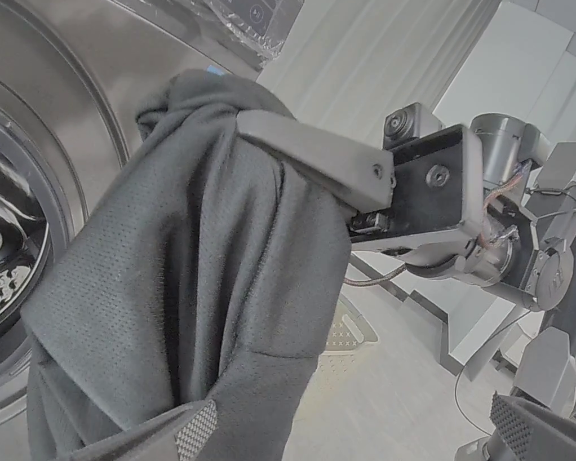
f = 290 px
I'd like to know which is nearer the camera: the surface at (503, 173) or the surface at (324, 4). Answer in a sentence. Depth-wise, of the surface at (503, 173) and the surface at (324, 4), the nearer is the surface at (503, 173).
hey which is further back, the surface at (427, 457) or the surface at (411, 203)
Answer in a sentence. Between the surface at (427, 457) and the surface at (411, 203), the more distant from the lens is the surface at (427, 457).
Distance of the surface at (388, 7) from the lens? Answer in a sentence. The camera is separated from the surface at (388, 7) by 97.7 centimeters.
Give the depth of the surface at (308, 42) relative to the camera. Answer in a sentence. The range from the camera to the surface at (308, 42) is 86.3 centimeters.
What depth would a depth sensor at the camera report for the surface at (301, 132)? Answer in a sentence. Along the camera's viewing axis, the surface at (301, 132) is 11.6 centimeters out.
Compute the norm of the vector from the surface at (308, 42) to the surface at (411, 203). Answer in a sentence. The distance from the surface at (308, 42) to the surface at (411, 203) is 94.9 centimeters.
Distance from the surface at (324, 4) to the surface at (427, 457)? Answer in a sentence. Taking depth into account, the surface at (427, 457) and the surface at (324, 4) are 158.3 centimeters apart.
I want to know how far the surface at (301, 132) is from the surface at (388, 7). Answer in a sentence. The straight-line distance between the surface at (301, 132) and the surface at (388, 7) is 128.0 centimeters.
